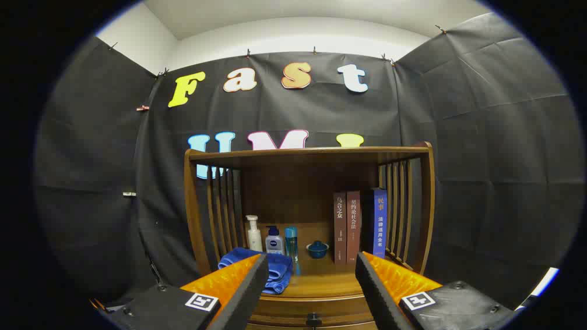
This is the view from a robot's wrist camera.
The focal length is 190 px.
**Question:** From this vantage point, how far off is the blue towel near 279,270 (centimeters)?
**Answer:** Approximately 40.0 cm.

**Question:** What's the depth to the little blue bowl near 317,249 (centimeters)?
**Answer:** Approximately 57.8 cm.

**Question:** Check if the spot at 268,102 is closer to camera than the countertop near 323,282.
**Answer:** No.

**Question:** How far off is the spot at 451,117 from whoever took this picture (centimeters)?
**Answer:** Approximately 75.2 cm.

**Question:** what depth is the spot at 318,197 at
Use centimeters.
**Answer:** Approximately 71.3 cm.

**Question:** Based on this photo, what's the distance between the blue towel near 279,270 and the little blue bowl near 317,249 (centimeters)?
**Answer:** Approximately 21.6 cm.

